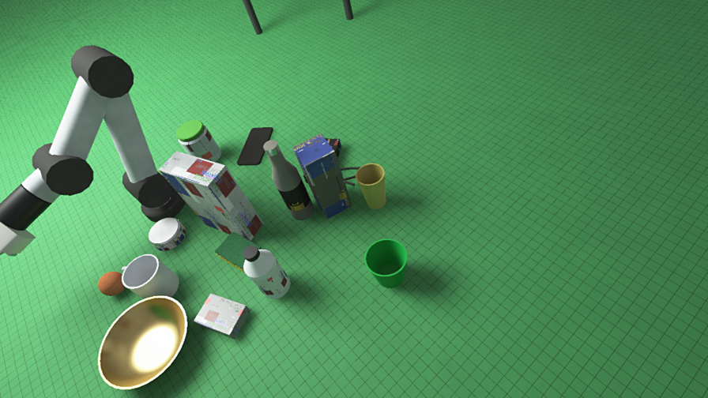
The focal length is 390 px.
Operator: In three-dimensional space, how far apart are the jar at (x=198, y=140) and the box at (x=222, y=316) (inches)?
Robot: About 20.1 inches.
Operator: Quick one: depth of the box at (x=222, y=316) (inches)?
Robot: About 32.5 inches.
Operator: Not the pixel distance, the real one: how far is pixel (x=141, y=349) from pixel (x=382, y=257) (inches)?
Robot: About 21.5 inches.
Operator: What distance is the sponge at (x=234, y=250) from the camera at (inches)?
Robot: About 36.2 inches.
